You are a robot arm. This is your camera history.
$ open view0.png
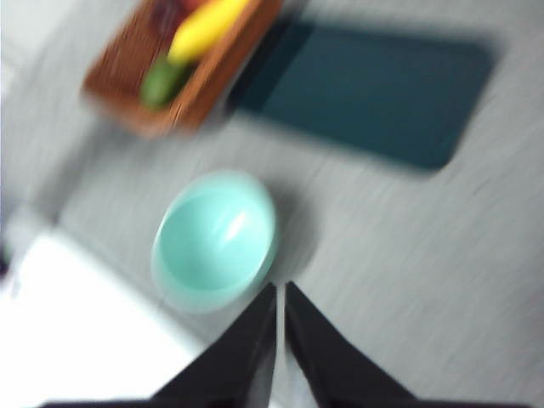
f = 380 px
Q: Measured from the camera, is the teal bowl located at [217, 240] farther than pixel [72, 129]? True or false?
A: false
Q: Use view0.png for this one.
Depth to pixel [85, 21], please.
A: about 68.4 cm
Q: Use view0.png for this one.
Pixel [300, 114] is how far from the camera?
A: about 42.5 cm
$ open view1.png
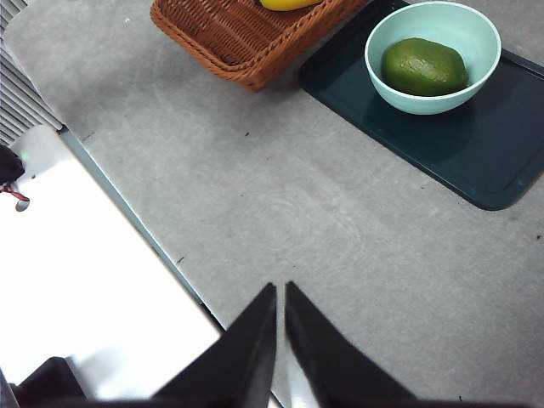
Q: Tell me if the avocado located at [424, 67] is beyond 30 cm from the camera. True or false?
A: true
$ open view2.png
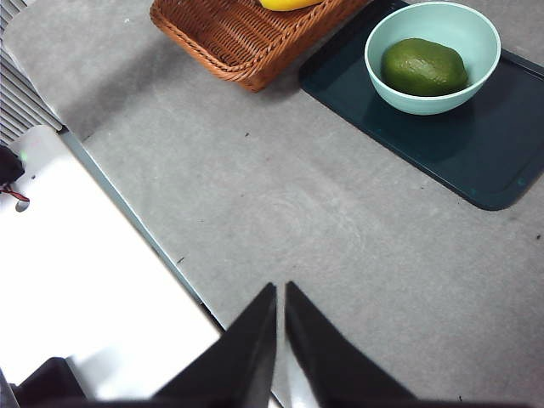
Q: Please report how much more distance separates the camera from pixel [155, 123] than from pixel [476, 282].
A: about 15.0 cm
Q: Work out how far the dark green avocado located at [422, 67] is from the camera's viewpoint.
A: about 36.0 cm
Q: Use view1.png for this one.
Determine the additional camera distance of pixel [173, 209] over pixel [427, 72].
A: about 5.8 cm
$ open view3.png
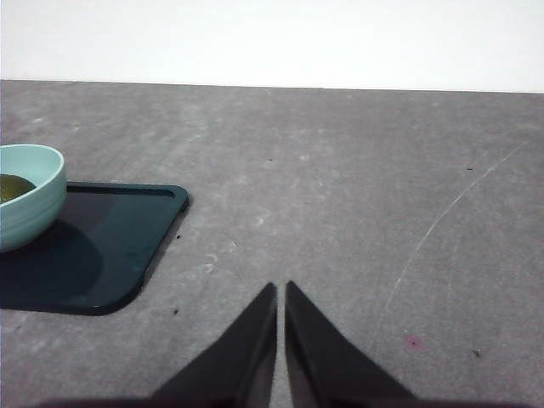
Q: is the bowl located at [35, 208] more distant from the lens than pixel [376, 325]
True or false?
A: true
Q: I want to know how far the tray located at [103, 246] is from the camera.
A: about 32.0 cm
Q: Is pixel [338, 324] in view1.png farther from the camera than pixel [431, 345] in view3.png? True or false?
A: true
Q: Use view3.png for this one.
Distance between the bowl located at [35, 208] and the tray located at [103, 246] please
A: about 5.7 cm
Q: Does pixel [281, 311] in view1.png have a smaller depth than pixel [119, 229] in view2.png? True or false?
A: true
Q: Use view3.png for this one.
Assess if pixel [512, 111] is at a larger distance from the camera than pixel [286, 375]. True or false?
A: true
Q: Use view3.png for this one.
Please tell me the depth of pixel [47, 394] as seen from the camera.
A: about 21.6 cm
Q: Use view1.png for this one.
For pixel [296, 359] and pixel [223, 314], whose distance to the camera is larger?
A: pixel [223, 314]
